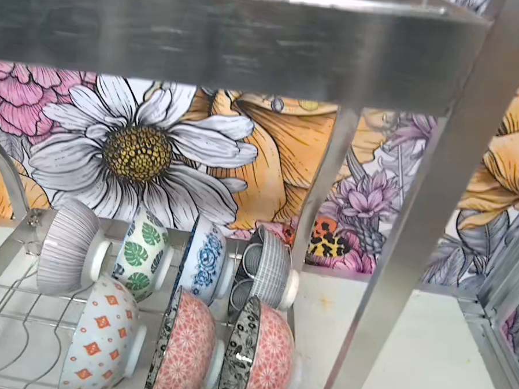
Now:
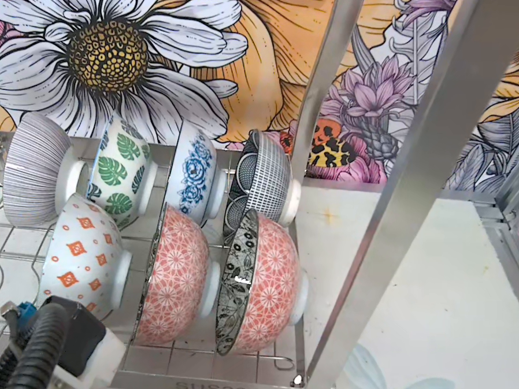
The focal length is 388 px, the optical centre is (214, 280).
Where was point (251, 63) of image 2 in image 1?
[259, 167]
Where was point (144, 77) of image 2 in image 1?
[167, 171]
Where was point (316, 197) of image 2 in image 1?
[314, 283]
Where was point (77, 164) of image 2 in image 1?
[103, 243]
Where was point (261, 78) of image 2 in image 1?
[268, 180]
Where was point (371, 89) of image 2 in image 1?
[363, 195]
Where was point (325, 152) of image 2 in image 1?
[322, 243]
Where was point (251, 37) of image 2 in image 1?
[261, 147]
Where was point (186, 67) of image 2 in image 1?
[203, 166]
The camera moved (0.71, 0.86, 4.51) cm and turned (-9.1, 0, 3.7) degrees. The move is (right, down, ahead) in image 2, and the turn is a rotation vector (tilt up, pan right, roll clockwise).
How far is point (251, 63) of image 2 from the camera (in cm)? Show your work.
In image 1: (259, 167)
Lens distortion: small, but non-square pixels can throw off triangulation
Depth ≈ 46.8 cm
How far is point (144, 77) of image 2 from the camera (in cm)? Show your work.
In image 1: (167, 171)
Lens distortion: small, but non-square pixels can throw off triangulation
Depth ≈ 49.2 cm
